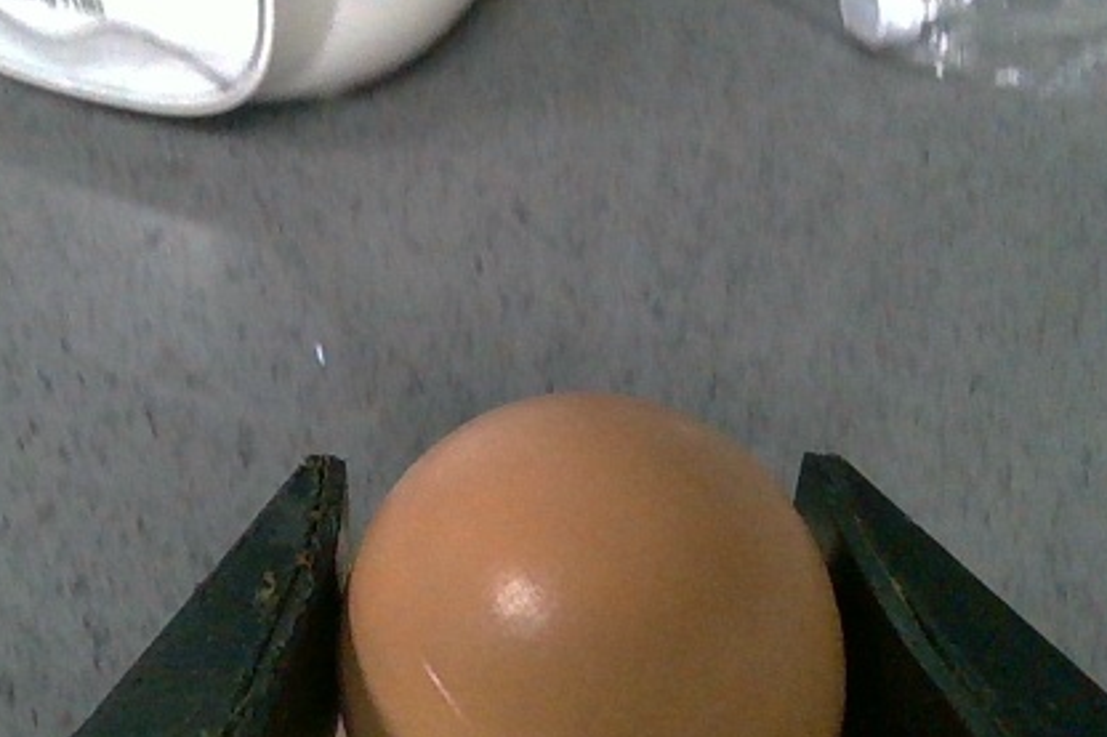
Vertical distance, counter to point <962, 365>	0.0 centimetres
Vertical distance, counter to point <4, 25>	4.2 centimetres
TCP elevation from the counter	13.3 centimetres
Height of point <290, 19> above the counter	5.8 centimetres
